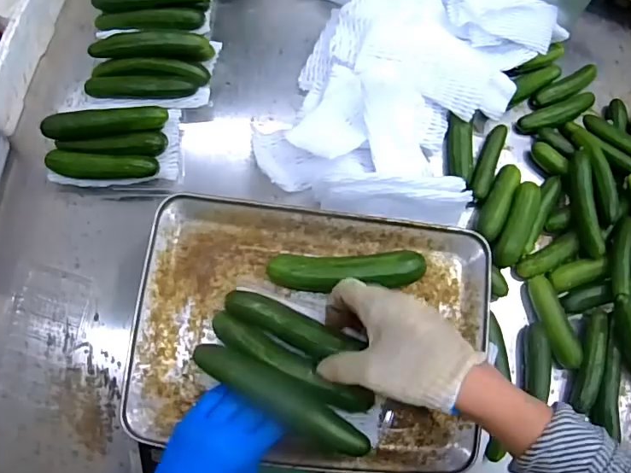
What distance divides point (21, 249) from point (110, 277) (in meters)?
0.138

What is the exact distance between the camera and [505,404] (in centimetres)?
34.6

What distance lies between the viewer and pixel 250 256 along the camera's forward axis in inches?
19.61

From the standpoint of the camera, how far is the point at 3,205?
2.014 ft

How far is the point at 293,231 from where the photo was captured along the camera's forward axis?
50.5cm

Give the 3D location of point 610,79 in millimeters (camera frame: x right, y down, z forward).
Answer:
(496, -254, 744)

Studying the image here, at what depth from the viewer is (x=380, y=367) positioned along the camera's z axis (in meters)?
0.369

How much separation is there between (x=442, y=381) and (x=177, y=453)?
0.693 feet

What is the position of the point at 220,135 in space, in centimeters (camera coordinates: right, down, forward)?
(-12.1, -12.8, 64.9)

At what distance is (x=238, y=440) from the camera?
37.9 centimetres

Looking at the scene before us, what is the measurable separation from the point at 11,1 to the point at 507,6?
0.700 metres

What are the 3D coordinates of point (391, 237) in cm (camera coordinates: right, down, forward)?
(7.4, 0.1, 51.1)

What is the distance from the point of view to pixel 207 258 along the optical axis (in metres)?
0.491

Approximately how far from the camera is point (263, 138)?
63.3cm

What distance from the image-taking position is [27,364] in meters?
0.538
